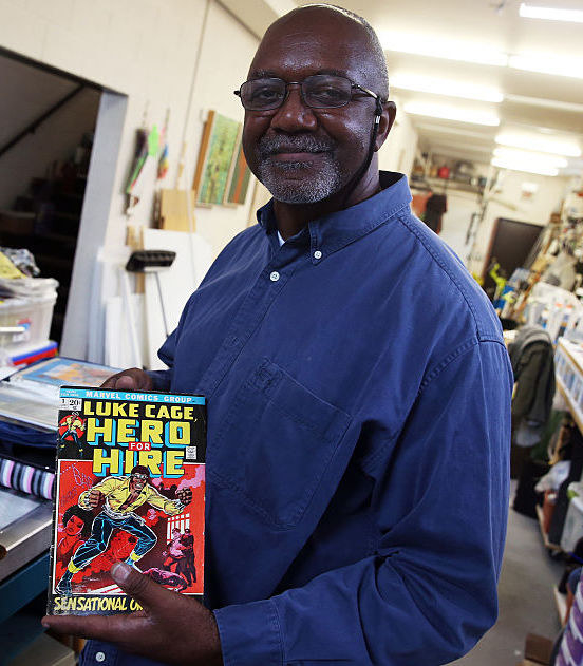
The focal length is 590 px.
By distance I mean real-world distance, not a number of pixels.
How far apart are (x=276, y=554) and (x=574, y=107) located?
22.5 feet

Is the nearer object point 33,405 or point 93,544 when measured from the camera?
point 93,544

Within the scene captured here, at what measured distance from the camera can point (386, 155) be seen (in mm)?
8227

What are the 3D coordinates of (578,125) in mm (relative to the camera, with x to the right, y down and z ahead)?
(3561, -2584, 7336)

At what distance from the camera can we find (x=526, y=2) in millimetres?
3926

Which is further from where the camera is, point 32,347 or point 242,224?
point 242,224

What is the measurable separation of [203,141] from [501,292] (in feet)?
25.0

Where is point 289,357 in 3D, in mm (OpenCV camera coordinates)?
(-3, 41, 1006)

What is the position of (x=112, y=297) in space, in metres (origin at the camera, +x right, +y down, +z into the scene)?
(-1.14, -0.23, 3.76)

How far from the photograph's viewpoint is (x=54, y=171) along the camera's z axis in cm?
552

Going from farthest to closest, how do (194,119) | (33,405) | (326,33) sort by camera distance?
(194,119), (33,405), (326,33)

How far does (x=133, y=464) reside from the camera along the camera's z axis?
3.04 feet

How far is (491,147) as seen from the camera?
36.0ft

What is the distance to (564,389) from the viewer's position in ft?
13.9

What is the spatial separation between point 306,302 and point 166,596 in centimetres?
52

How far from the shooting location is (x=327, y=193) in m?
1.07

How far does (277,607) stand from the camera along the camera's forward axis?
2.89ft

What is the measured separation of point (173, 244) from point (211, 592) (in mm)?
3392

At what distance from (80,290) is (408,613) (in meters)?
3.28

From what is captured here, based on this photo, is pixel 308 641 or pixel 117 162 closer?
pixel 308 641

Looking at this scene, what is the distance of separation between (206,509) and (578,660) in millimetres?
1779

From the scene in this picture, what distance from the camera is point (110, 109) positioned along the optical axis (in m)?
3.48

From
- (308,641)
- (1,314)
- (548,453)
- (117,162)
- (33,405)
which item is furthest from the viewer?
(548,453)
